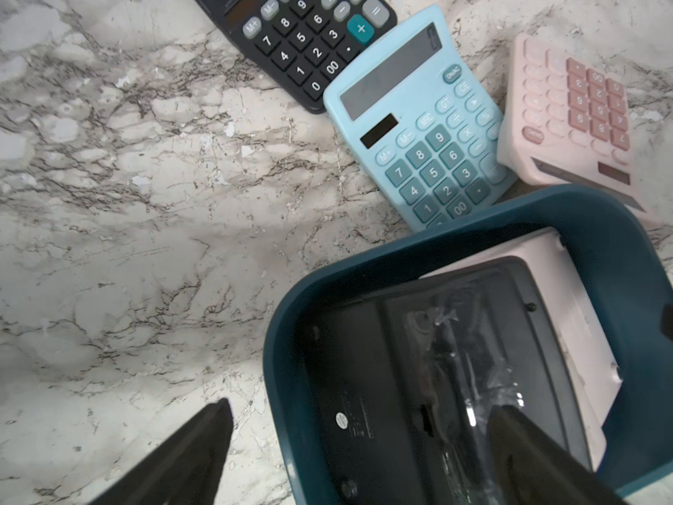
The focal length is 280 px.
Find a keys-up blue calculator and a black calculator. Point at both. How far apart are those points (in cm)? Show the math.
Keys-up blue calculator: at (417, 118), depth ≈ 22.8 cm
Black calculator: at (302, 39), depth ≈ 23.5 cm
Gap in the image plane ≈ 11.5 cm
Depth gap = 23.5 − 22.8 = 0.7 cm
Distance = √(gap in the image plane² + depth gap²) = √(11.5² + 0.7²) = 11.5 cm
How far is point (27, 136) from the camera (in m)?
0.233
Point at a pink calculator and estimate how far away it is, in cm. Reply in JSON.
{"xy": [563, 141], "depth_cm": 21.8}
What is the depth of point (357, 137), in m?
0.221
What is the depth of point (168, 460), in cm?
7.0
